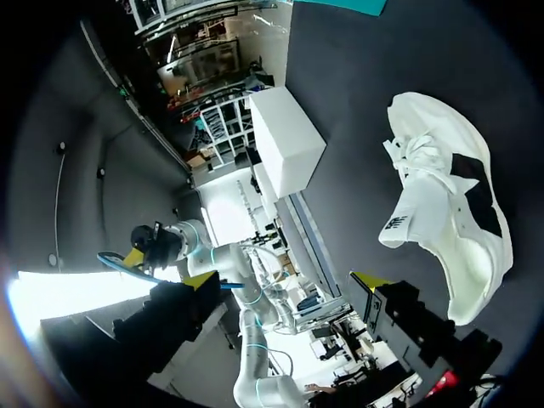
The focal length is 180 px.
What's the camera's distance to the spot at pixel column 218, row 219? approx. 480.8 centimeters
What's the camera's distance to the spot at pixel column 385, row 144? approx. 18.9 centimeters
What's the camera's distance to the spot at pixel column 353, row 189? approx. 45.5 centimeters
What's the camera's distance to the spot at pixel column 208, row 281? approx. 9.1 centimeters
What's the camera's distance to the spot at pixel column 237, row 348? approx. 394.5 centimeters
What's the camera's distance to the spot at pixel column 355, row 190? approx. 44.5 centimeters
